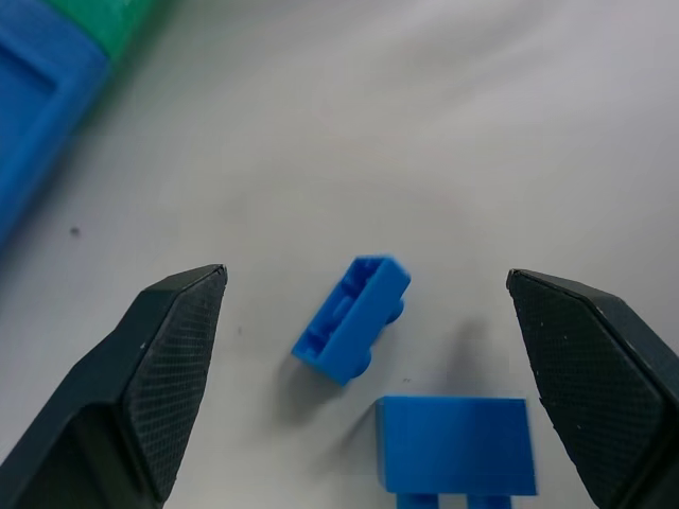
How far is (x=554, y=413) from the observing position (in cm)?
8.2

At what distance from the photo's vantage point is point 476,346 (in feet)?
0.374

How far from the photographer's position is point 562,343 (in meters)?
0.079

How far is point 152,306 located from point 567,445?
7.9 centimetres

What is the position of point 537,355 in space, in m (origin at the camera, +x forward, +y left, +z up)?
(0.090, -0.043, -0.022)

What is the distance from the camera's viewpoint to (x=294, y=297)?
11.7 centimetres

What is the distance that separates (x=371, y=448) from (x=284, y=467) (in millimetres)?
23

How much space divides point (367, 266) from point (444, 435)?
0.044 meters

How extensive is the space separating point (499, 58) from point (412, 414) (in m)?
0.122

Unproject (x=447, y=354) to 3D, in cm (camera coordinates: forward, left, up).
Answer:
(11.4, -2.9, -2.7)

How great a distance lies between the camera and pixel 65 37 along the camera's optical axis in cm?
10.7

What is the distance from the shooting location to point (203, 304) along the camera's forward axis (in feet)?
0.279

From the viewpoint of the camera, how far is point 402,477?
0.297ft

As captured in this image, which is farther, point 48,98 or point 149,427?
point 48,98

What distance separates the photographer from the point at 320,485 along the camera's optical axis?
0.347 feet

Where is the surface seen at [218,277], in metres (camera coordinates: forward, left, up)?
(0.094, 0.027, -0.005)

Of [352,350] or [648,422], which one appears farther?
[352,350]

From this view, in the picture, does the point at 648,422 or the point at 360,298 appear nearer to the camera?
the point at 648,422

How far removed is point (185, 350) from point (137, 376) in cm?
1.5

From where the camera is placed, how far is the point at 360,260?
0.113 m

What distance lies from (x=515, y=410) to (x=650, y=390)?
0.128 ft
